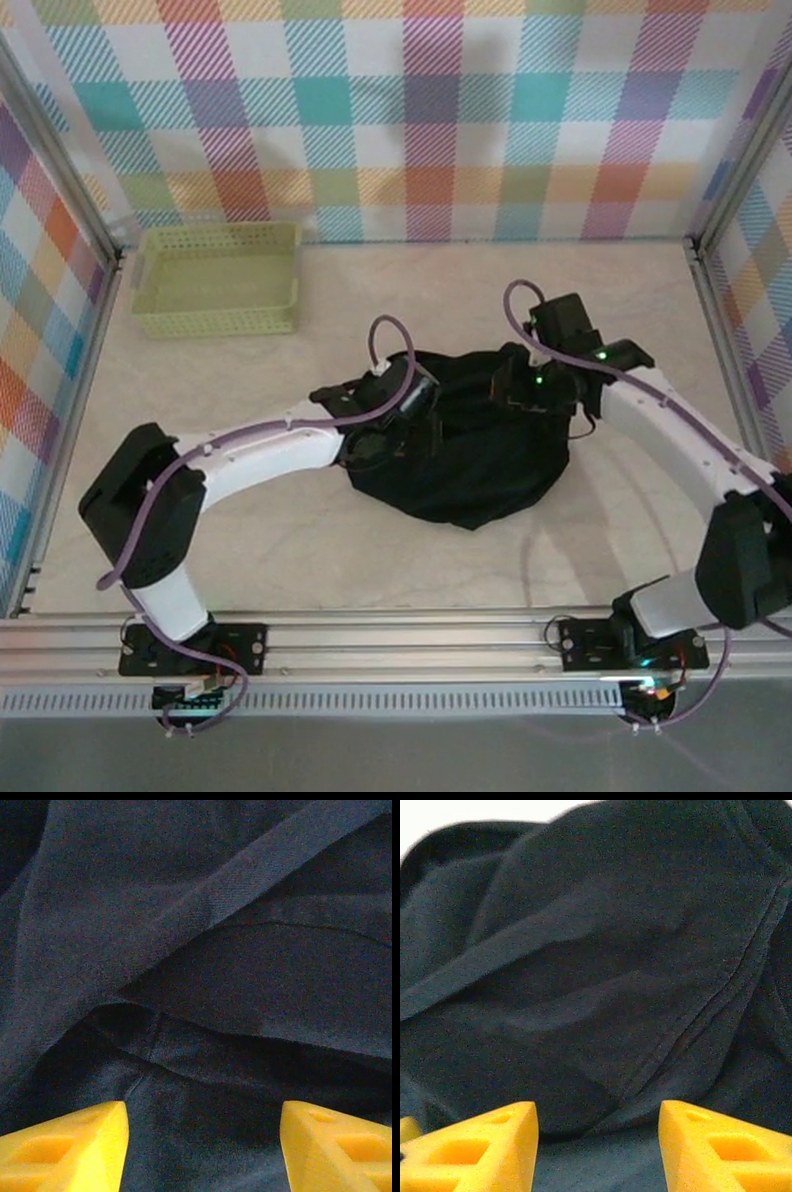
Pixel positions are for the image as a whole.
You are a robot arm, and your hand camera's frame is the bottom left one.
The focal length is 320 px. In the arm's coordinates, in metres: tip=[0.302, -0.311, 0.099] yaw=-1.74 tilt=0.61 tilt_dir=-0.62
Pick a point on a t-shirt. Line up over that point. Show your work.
T-shirt: at (256, 947)
Spot straight below the gripper: (193, 1108)
Error right in the image ≈ 0.016 m
Error up in the image ≈ 0.050 m
Image right, in the arm's axes = (cos(yaw), sin(yaw)) = (cos(-1.74), sin(-1.74)) = (-0.168, -0.986)
Image up, in the arm's axes = (-sin(yaw), cos(yaw)) = (0.986, -0.168)
Move = error right * image right + error up * image up = 0.016 * (-0.168, -0.986) + 0.050 * (0.986, -0.168) = (0.047, -0.024) m
New position = tip + move = (0.302, -0.311) + (0.047, -0.024) = (0.349, -0.335) m
Distance to move = sqrt(0.047^2 + (-0.024)^2) = 0.053 m
Lined up before the move (within 0.02 m)? 0.053 >= 0.02, so no
